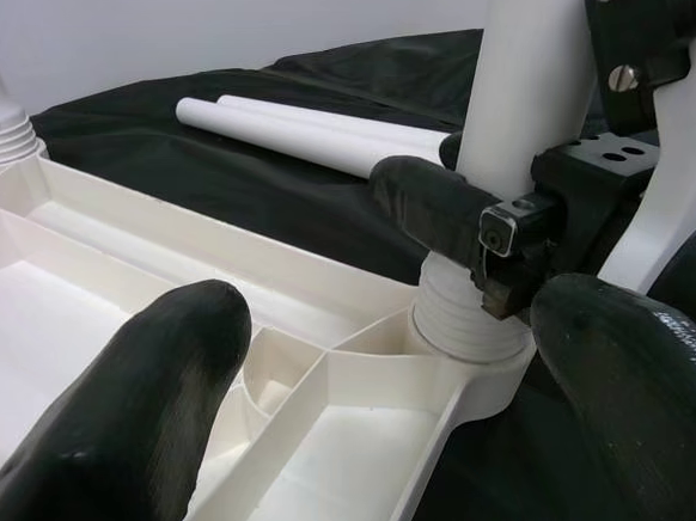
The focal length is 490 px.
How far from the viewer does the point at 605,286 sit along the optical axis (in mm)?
87

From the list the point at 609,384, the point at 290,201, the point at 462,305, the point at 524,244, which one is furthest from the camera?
the point at 290,201

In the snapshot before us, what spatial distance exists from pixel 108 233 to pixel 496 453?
288 millimetres

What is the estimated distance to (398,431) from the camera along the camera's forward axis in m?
0.21

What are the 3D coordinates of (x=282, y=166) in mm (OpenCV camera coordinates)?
(-59, -85, 443)

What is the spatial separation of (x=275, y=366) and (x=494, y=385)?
101 millimetres

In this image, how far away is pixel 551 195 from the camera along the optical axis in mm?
133

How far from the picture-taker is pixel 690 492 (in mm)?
61

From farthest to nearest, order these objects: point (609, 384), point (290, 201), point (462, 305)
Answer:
point (290, 201), point (462, 305), point (609, 384)

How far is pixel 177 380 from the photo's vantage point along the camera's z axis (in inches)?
2.65

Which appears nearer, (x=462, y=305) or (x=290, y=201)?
(x=462, y=305)

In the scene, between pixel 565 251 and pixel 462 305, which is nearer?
pixel 565 251

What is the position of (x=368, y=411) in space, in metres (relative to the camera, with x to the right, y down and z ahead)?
(0.010, 0.070, 0.224)

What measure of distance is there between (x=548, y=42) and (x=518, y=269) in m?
0.06

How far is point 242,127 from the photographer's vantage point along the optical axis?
1.530 feet

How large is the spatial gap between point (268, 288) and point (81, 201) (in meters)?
0.17

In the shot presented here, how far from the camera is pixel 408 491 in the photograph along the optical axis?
17.2cm

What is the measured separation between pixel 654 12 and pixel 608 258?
52 mm

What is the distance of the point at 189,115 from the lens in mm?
514

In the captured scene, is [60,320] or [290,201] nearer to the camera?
[60,320]

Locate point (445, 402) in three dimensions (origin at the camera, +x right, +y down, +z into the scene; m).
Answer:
(0.043, 0.062, 0.212)

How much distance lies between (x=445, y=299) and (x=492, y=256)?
0.187 ft

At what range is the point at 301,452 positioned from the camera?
0.683ft
